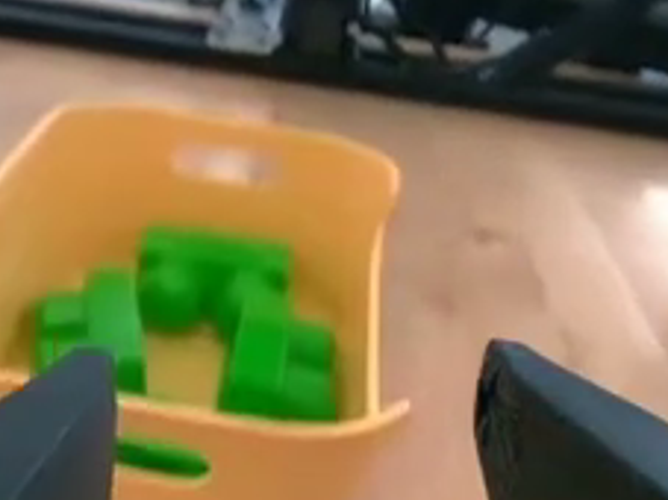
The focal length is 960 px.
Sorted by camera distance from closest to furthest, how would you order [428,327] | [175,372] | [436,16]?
1. [175,372]
2. [428,327]
3. [436,16]

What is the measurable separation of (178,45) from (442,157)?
0.23 m

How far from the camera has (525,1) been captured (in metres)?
0.93

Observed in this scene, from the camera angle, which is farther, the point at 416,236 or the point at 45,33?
the point at 45,33

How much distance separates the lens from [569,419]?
0.09 metres

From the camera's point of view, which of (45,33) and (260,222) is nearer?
(260,222)

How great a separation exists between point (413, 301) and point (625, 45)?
49.8 centimetres

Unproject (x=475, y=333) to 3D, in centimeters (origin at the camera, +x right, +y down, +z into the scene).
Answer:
(6.2, 3.8, 44.9)

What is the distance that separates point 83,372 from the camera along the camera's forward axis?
95 millimetres

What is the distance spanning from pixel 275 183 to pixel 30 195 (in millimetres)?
107

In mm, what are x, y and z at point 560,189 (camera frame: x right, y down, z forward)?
(140, -38, 626)

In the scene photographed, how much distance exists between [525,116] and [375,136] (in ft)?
0.50

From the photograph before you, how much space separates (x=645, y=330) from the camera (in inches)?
19.02

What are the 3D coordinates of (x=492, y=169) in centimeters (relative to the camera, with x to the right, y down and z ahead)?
(10.0, -5.3, 63.8)

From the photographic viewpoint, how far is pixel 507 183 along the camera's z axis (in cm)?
62.1

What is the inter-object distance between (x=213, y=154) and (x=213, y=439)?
0.20 m

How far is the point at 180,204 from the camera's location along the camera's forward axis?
413 mm

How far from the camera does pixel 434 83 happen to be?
0.74 m

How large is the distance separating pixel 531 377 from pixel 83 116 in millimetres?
326

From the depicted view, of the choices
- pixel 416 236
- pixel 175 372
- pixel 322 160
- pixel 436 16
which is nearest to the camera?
pixel 175 372

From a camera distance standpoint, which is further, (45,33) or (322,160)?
(45,33)

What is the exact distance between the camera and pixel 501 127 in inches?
28.16

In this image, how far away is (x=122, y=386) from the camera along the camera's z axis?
318 millimetres
